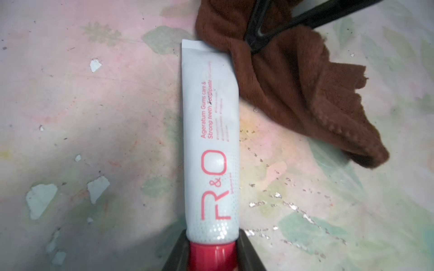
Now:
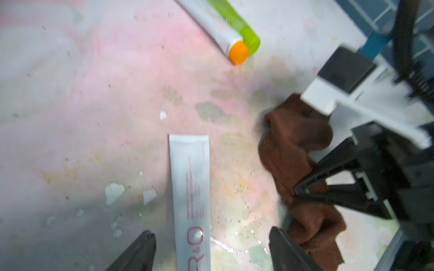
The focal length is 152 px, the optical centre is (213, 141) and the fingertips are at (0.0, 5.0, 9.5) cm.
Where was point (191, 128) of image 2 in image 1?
[143, 70]
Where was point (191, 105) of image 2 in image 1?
[136, 38]
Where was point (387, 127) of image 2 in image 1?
out of view
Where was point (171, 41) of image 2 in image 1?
out of view
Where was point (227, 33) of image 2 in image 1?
out of view
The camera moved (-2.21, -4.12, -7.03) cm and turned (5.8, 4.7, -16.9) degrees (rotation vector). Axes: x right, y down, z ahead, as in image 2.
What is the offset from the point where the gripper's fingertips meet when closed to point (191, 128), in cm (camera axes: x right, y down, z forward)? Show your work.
Match in image 1: (143, 70)
Lens distortion: small
Without the rotation = (143, 70) rotated by (-5.8, -4.7, 16.9) degrees = (153, 67)
Disparity in y = 67 - 128 = -61 px
Pixels from centre = 67 - 141 = -74 px
Depth = (focal length · move down - pixels from centre · move ahead) / disparity = (152 · (-4.12) - (-74) · (-7.03)) / (-61) = (-626.24 - 520.22) / (-61) = -1146.46 / (-61) = 18.8 cm
Right of the camera = (x - centre x) · depth / focal length = (191 - 213) · 18.8 / 152 = -2.7 cm
Down from the camera = (y - centre y) · depth / focal length = (128 - 141) · 18.8 / 152 = -1.6 cm
From the fingertips = (right, down, depth) - fingertips = (-2.7, -1.6, 18.8) - (0.0, 5.0, 9.5) = (-2.7, -6.6, 9.3) cm
Would closing now pinch that exact spot? no
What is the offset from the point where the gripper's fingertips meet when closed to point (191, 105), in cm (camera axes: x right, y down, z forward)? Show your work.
Match in image 1: (136, 38)
Lens distortion: small
Without the rotation = (136, 38) rotated by (-5.8, -4.7, 16.9) degrees = (156, 37)
Disparity in y = 37 - 105 = -68 px
Pixels from centre = 37 - 141 = -104 px
Depth = (focal length · move down - pixels from centre · move ahead) / disparity = (152 · (-4.12) - (-104) · (-7.03)) / (-68) = (-626.24 - 731.12) / (-68) = -1357.36 / (-68) = 20.0 cm
Right of the camera ≈ -2.9 cm
Down from the camera ≈ -4.5 cm
From the fingertips = (right, down, depth) - fingertips = (-2.9, -4.5, 20.0) - (0.0, 5.0, 9.5) = (-2.9, -9.5, 10.5) cm
Would closing now pinch that exact spot? no
